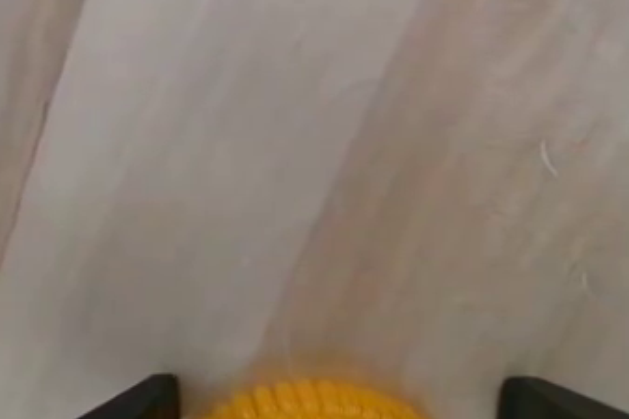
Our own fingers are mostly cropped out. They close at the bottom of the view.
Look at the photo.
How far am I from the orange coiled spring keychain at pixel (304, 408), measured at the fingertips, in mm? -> 24 millimetres
